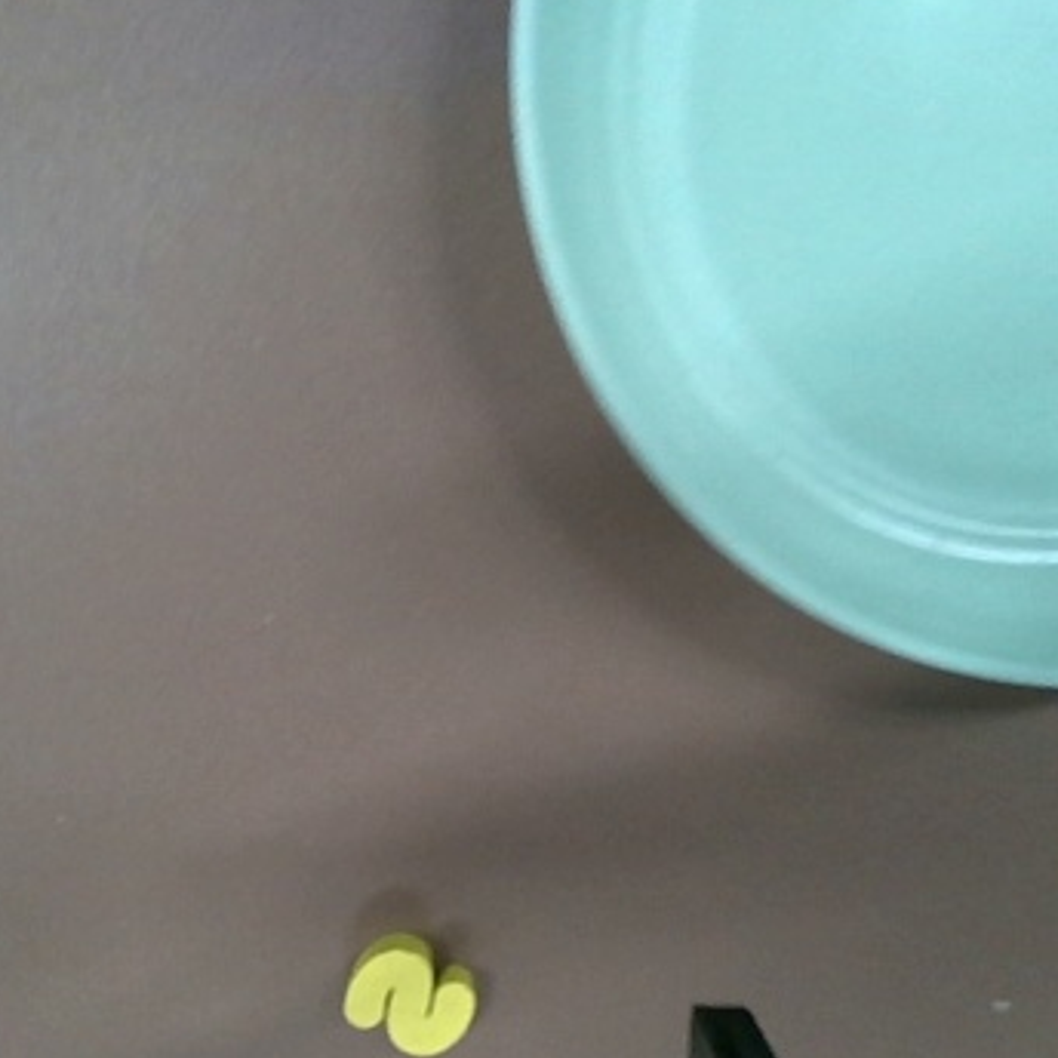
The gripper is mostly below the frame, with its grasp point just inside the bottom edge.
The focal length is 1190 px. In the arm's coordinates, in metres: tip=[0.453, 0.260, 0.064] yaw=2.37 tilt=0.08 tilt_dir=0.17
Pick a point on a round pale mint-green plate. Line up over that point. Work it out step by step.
Round pale mint-green plate: at (964, 195)
Going straight down, the gripper lands at: (388, 834)
Offset right in the picture: about 0.101 m
Offset up in the picture: about 0.118 m
Picture right, in the arm's axes = (cos(yaw), sin(yaw)) = (cos(2.37), sin(2.37)) = (-0.717, 0.697)
Picture up, in the arm's axes = (-sin(yaw), cos(yaw)) = (-0.697, -0.717)
Move = offset right * picture right + offset up * picture up = 0.101 * (-0.717, 0.697) + 0.118 * (-0.697, -0.717) = (-0.155, -0.014) m
Goal = tip + move = (0.453, 0.260) + (-0.155, -0.014) = (0.298, 0.246) m
Distance to move = sqrt((-0.155)^2 + (-0.014)^2) = 0.156 m
Lined up before moving (within 0.02 m)? 0.156 >= 0.02, so no
